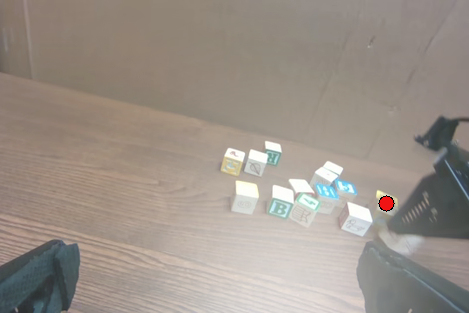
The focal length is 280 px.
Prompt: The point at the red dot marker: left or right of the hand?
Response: Right.

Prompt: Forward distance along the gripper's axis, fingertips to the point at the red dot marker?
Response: 27.7 centimeters.

